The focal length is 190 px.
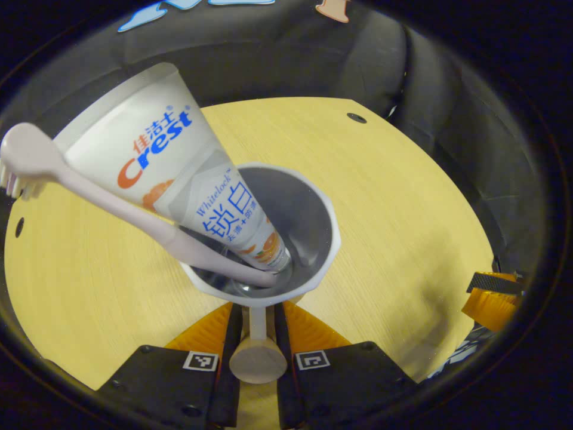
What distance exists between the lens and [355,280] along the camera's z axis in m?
0.197

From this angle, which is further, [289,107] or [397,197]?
[289,107]

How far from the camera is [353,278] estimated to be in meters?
0.198

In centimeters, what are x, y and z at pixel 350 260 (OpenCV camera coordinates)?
(7.6, 5.9, 20.8)

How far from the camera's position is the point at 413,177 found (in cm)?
31.9

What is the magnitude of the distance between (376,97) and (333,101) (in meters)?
0.336

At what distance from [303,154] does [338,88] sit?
18.06 inches

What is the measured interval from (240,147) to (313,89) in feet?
1.358

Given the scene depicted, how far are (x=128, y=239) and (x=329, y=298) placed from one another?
248 millimetres

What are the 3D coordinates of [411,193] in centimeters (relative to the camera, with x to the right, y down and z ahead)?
(23.1, -4.6, 29.3)

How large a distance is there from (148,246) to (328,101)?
0.567 meters

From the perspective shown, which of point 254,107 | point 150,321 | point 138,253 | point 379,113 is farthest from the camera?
point 379,113

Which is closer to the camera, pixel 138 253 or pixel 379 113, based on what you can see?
pixel 138 253

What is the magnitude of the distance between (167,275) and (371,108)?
35.87 inches

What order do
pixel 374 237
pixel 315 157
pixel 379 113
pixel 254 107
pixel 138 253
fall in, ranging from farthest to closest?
pixel 379 113 > pixel 254 107 > pixel 315 157 > pixel 374 237 > pixel 138 253

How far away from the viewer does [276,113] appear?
0.355 m

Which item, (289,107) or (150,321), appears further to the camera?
(289,107)

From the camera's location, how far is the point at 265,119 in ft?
1.095

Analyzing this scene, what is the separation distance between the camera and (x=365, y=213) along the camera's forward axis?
248 millimetres

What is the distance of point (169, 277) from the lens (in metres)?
0.163

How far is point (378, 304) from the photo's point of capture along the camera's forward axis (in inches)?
7.29

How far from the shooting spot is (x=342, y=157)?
0.993 ft

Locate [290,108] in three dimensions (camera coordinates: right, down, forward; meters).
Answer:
(0.020, -0.273, 0.375)
